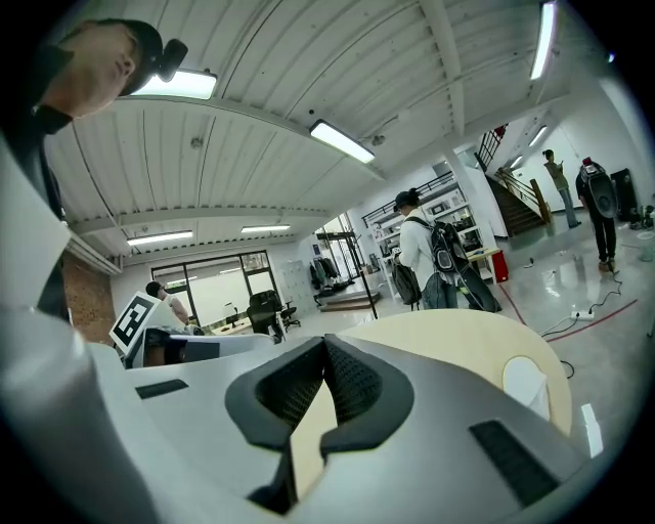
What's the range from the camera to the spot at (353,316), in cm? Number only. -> 338.1
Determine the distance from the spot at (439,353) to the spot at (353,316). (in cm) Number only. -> 316.7
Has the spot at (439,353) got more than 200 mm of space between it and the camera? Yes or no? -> Yes
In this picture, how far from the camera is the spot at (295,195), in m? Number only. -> 3.337
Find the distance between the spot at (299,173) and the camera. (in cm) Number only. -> 261.6
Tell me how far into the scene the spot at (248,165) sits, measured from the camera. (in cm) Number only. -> 197.1
